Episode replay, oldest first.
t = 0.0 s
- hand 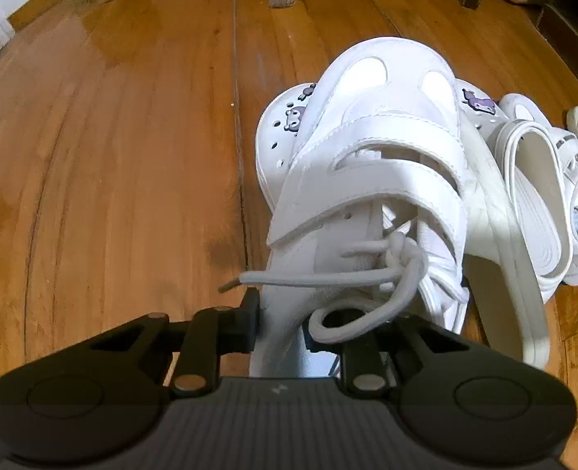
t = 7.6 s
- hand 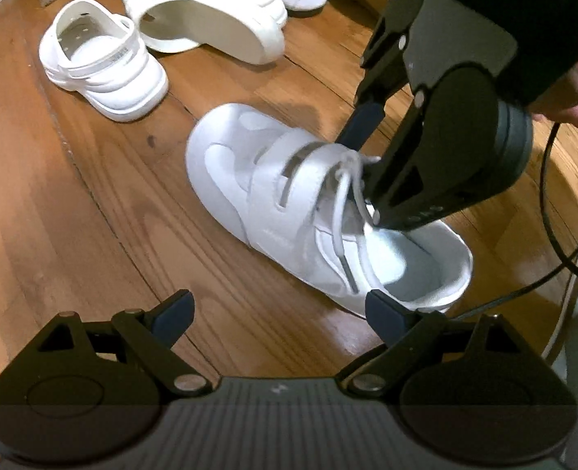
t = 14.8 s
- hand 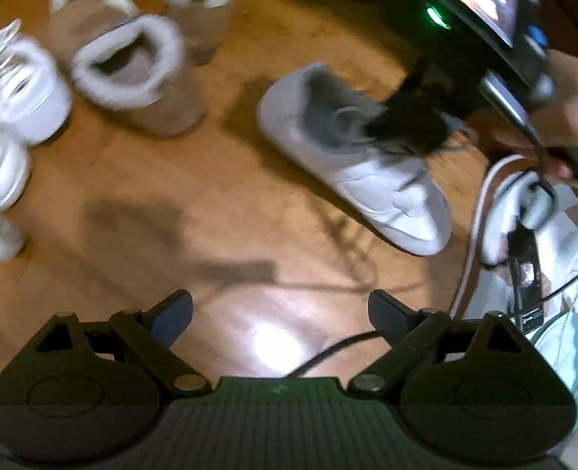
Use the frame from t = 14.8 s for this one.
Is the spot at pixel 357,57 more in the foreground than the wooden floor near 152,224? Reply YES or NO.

NO

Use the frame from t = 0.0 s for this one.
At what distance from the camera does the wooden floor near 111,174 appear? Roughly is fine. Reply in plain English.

Its depth is about 35 cm.

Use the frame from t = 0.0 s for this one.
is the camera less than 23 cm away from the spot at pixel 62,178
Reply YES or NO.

NO

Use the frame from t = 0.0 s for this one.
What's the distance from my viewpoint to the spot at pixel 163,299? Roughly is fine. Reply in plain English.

Looks like 29 cm.

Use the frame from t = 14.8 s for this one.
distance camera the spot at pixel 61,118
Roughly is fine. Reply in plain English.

Depth: 24 cm.

